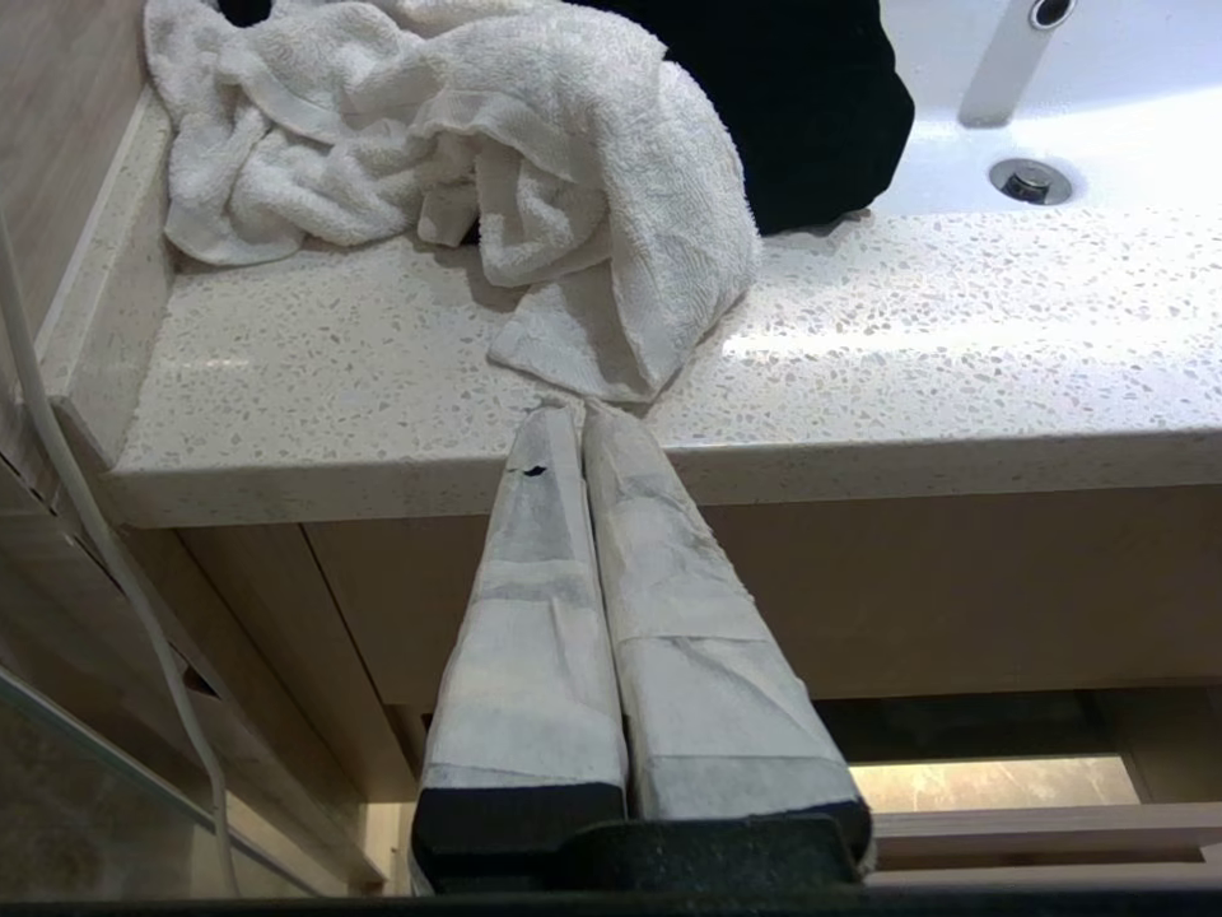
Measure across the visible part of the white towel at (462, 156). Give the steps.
Real size ≈ 29.0 cm
Endpoints: (147, 46), (755, 259)
Size in pixels = √((755 - 147)² + (259 - 46)²) = 644 px
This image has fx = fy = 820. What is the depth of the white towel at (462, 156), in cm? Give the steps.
Depth = focal length · real size / size in pixels = 820 · 29.0 / 644 = 36.9 cm
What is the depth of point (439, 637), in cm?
51.6
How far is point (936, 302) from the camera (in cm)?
35.3
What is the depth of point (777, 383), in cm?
32.7
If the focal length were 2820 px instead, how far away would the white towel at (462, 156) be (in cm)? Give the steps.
Depth = focal length · real size / size in pixels = 2820 · 29.0 / 644 = 127.0 cm
